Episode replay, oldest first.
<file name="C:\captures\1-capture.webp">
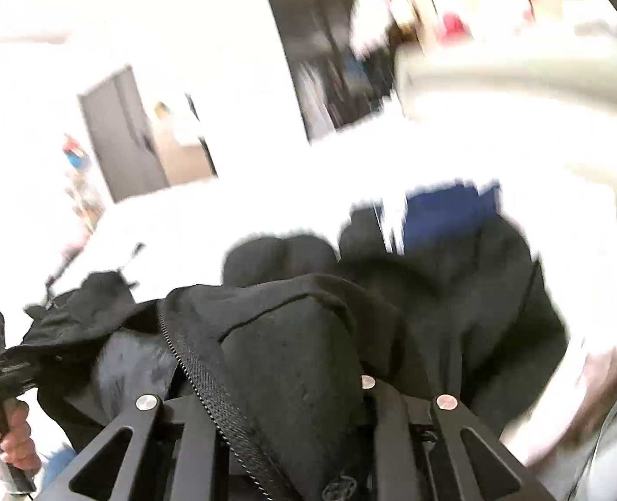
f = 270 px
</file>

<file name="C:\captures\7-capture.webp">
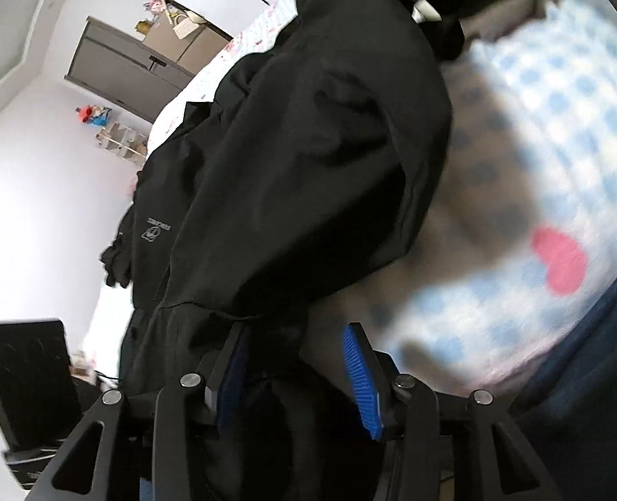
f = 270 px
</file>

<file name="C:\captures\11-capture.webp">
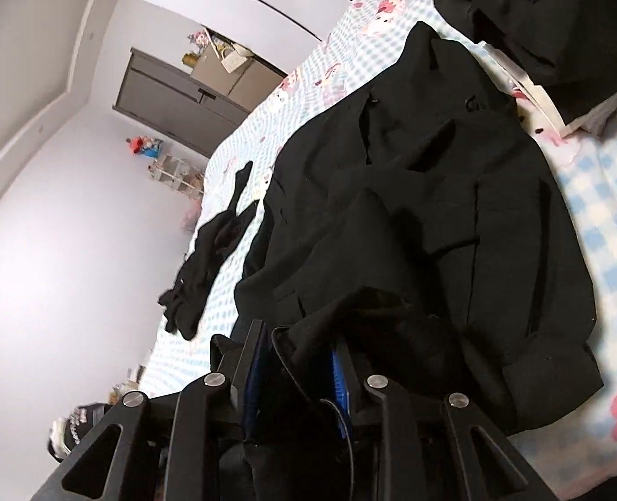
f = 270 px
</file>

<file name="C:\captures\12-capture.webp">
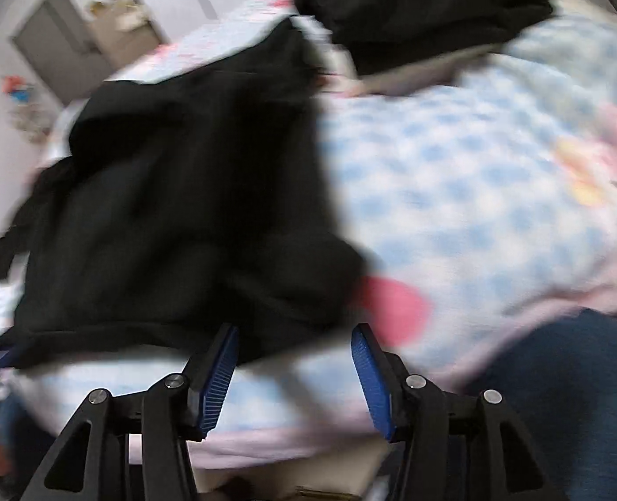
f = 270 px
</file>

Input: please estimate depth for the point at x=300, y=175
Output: 0.184 m.
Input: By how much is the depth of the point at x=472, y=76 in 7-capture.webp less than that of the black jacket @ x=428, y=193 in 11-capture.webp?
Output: 0.082 m.
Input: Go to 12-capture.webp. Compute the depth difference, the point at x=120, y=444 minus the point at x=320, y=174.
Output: -0.136 m.
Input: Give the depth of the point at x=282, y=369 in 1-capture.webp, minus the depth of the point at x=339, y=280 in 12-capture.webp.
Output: -0.059 m.
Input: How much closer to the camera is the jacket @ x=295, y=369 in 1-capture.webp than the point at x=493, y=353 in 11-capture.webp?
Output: 0.067 m.
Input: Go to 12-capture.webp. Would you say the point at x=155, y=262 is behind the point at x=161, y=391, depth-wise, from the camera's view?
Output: Yes.
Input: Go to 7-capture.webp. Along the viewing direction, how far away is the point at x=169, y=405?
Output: 0.057 m.
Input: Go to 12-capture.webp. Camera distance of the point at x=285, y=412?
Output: 0.128 m.
